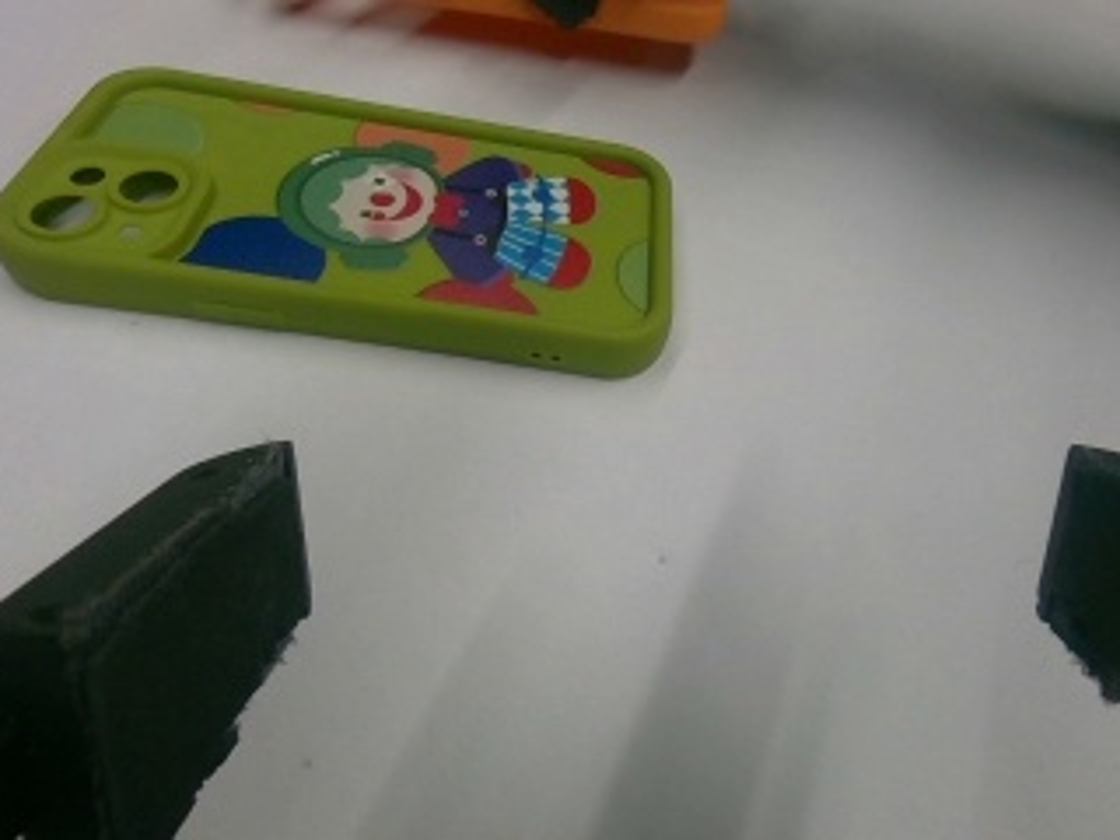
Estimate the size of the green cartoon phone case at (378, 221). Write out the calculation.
Real size ≈ 14.9 cm
Edge pixels: (21, 171), (669, 263)
Apparent size = √((669 - 21)² + (263 - 171)²) = 654 px
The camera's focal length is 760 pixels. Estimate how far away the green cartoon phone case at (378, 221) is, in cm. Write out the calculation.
Distance = focal length · real size / apparent size = 760 · 14.9 / 654 = 17.3 cm
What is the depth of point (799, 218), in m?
0.227
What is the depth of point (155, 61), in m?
0.222
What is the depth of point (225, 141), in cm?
19.0
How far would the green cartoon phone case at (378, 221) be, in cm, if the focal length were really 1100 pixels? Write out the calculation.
Distance = focal length · real size / apparent size = 1100 · 14.9 / 654 = 25.1 cm
